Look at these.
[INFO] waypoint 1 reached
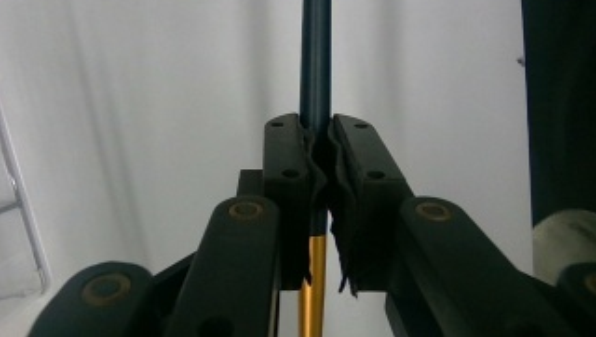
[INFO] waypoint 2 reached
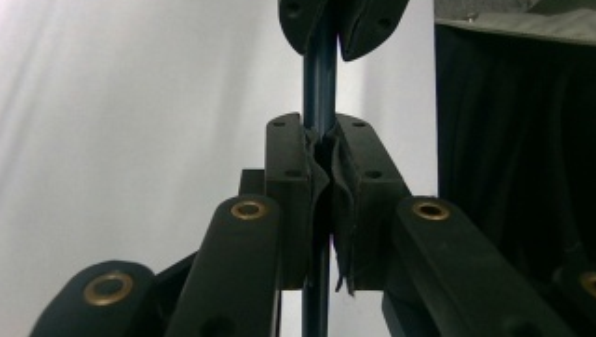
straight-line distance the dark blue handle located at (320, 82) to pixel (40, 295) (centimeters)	12.1
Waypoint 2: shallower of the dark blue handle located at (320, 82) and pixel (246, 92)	dark blue handle located at (320, 82)
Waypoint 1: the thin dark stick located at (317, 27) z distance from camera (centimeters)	9.2
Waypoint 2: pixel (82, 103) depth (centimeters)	16.0
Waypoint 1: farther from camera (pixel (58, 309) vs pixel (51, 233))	pixel (51, 233)
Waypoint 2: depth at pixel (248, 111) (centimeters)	17.2
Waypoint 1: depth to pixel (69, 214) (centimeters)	17.2
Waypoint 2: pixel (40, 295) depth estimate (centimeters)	13.4
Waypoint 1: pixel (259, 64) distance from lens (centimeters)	16.3
